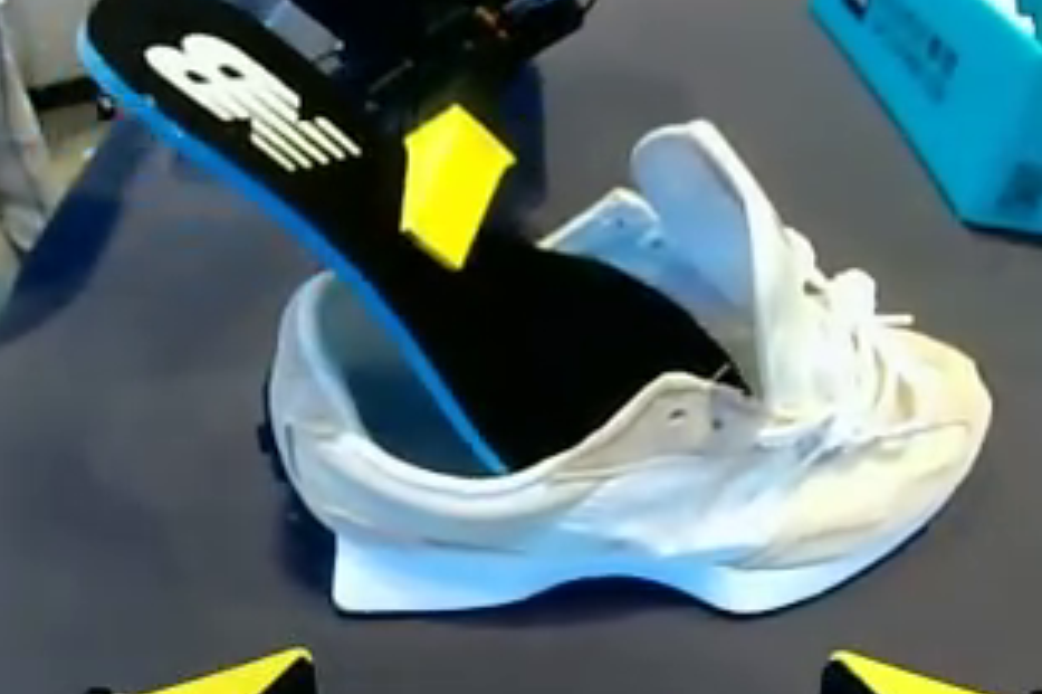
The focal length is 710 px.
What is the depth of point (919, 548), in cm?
28.3
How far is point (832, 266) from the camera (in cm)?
38.5
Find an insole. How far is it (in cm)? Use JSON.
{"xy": [531, 340], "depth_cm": 20.4}
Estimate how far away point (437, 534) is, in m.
0.21
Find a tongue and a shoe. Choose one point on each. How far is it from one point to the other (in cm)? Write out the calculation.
Tongue: pixel (695, 179), depth: about 18.8 cm
Shoe: pixel (732, 497), depth: about 22.2 cm
Gap across the image: about 9.4 cm
Depth gap = 22.2 - 18.8 = 3.4 cm
Total distance = sqrt(gap across the image^2 + depth gap^2) = sqrt(9.4^2 + 3.4^2) = 10.0 cm
